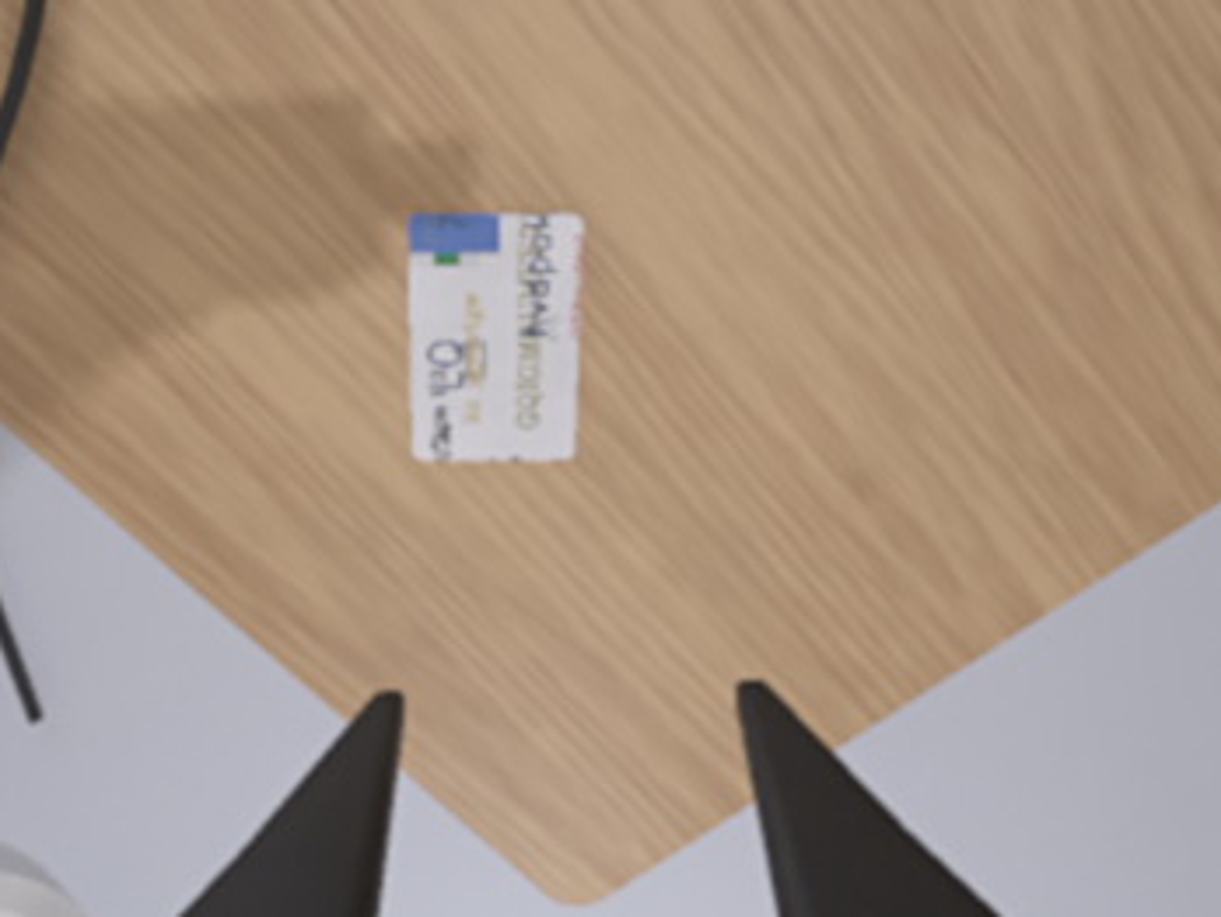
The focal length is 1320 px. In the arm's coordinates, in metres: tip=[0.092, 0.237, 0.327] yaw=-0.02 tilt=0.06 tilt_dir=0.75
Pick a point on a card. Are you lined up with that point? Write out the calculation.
Card: pixel (495, 334)
Going straight down, the gripper lands at: (513, 120)
Gap right in the picture ≈ -0.009 m
Gap up in the picture ≈ -0.069 m
Picture right, in the arm's axes = (cos(yaw), sin(yaw)) = (cos(-0.02), sin(-0.02)) = (1.000, -0.020)
Picture up, in the arm's axes = (-sin(yaw), cos(yaw)) = (0.020, 1.000)
Move = gap right * picture right + gap up * picture up = -0.009 * (1.000, -0.020) + (-0.069) * (0.020, 1.000) = (-0.010, -0.069) m
Target = tip + move = (0.092, 0.237) + (-0.010, -0.069) = (0.082, 0.168) m
Length of the move = sqrt((-0.010)^2 + (-0.069)^2) = 0.070 m
Lined up (within 0.02 m)? 0.070 >= 0.02, so no
